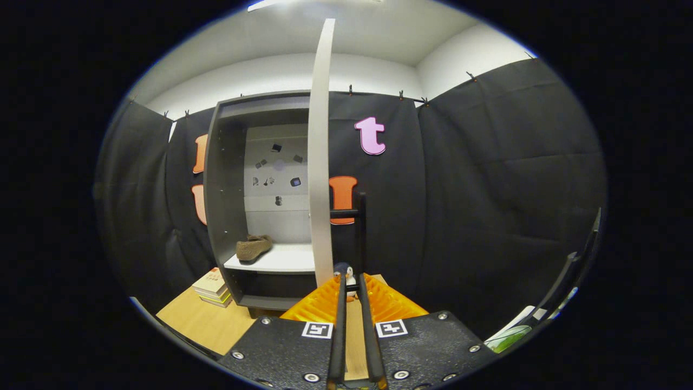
- Estimate, in the real 3D scene, the distance from the point at (417, 227) to the dark cabinet at (224, 179).
- 98.6 cm
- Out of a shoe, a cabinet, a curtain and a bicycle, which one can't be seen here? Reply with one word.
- Bicycle
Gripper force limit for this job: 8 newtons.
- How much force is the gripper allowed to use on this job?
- The gripper may use up to 8 newtons of force.
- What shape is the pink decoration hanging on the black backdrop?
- It is shaped like a lowercase letter t.
- At what distance from the camera does the brown suede-like shoe at (253, 247) appear?
- 48.9 cm
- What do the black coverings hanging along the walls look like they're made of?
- They seem to be made of fabric.
